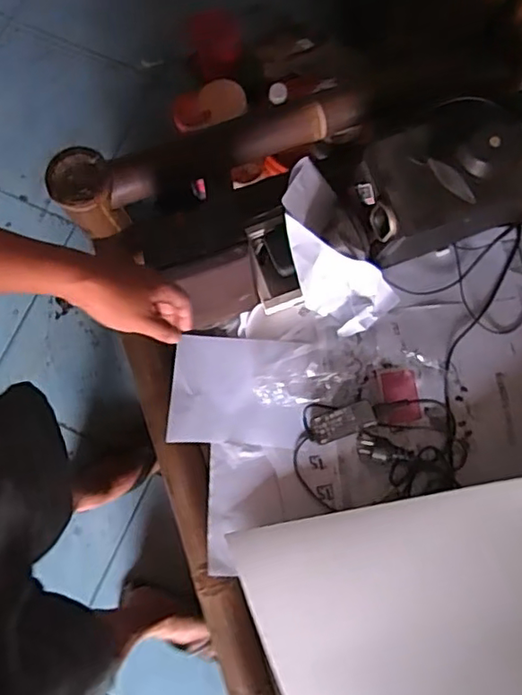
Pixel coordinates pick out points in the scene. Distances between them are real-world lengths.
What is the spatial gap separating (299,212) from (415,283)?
8.61 inches

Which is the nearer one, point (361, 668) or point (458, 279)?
point (361, 668)

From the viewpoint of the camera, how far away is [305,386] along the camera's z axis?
879 mm

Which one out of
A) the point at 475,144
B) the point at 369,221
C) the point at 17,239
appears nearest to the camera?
the point at 17,239

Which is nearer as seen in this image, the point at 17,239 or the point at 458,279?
the point at 17,239

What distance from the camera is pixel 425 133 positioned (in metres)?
0.73

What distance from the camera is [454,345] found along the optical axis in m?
0.90

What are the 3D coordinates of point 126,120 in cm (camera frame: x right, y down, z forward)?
(-31.7, -53.4, 136.0)

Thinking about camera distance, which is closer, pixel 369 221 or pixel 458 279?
pixel 369 221

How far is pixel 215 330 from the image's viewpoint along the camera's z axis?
91.0cm

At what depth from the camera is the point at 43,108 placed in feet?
4.40

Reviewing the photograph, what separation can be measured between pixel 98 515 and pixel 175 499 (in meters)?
0.36

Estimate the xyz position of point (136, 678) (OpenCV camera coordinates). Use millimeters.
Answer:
(-237, 628, 1189)

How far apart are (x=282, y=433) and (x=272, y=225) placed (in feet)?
1.04

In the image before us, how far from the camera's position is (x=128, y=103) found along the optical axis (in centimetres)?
135.6

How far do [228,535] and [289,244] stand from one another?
0.43 metres

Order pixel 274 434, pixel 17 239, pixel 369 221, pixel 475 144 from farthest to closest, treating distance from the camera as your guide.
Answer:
pixel 274 434, pixel 369 221, pixel 475 144, pixel 17 239

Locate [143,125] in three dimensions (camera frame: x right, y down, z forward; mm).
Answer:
(-275, -523, 1360)

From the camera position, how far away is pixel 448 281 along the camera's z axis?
3.018 feet

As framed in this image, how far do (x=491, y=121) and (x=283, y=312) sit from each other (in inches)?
15.43

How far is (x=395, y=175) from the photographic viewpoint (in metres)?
0.75

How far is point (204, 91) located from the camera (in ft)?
3.45

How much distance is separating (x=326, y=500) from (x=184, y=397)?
0.25 m
